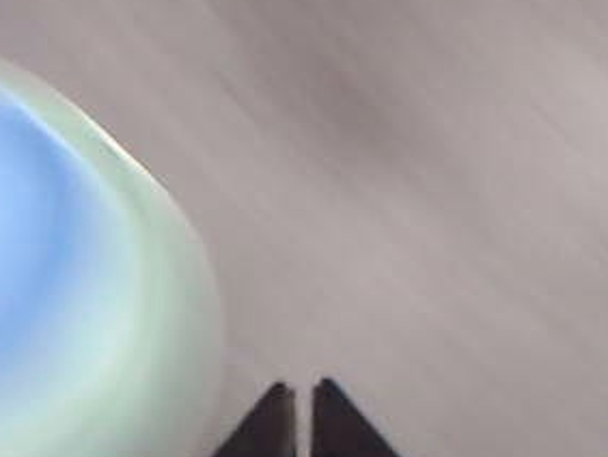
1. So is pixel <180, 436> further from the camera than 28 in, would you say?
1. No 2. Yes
1
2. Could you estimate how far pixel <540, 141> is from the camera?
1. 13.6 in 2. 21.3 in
2
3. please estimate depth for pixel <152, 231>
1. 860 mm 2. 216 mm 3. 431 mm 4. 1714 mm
3
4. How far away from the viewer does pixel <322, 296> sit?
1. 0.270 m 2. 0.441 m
2
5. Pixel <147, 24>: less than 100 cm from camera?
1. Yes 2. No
1
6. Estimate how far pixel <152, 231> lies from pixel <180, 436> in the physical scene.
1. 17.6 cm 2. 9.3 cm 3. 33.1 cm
2
